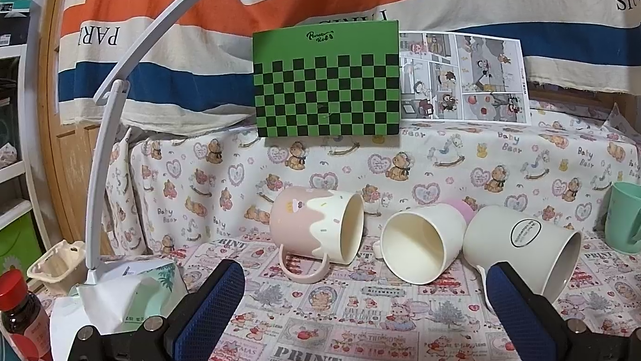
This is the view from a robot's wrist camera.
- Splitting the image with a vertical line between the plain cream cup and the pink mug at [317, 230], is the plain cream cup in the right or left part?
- Right
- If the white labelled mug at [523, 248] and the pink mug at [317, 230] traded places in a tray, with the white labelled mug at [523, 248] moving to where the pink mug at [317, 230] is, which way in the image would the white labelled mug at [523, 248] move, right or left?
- Left
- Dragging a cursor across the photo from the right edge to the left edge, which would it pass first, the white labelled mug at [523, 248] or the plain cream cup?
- The white labelled mug
